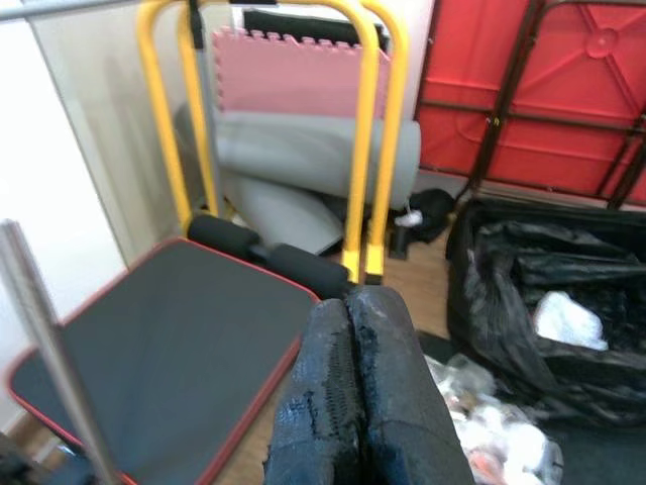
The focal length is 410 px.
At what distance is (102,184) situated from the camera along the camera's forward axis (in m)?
0.95

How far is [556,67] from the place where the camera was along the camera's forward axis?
3.613ft

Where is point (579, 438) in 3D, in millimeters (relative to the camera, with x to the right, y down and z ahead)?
(547, 433, 896)

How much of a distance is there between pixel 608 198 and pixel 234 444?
4.227 ft

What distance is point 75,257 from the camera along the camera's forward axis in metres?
0.92

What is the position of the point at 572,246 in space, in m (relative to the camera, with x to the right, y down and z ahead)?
(0.595, 0.014, 1.004)

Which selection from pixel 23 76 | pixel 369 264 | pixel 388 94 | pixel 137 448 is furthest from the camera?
pixel 369 264

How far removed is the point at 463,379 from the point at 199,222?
0.70 metres

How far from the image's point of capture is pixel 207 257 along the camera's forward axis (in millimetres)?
608

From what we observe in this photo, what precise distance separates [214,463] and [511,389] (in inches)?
28.66

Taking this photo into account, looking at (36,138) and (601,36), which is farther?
(601,36)

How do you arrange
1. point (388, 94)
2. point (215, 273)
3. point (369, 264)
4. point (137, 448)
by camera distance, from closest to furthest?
point (137, 448), point (215, 273), point (388, 94), point (369, 264)

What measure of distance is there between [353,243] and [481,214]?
385 millimetres

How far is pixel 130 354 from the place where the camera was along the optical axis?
48.2cm

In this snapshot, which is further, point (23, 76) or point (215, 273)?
point (23, 76)

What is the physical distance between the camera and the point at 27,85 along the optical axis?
74.7 cm

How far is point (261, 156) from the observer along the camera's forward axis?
111.4cm

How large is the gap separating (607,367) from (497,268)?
11.10 inches

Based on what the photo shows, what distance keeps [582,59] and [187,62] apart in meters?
1.02

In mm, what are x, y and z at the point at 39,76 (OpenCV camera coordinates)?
(-545, -308, 766)

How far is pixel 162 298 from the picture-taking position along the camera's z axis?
0.55m

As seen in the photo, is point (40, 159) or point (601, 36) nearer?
point (40, 159)

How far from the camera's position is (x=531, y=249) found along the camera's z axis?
1.05 meters
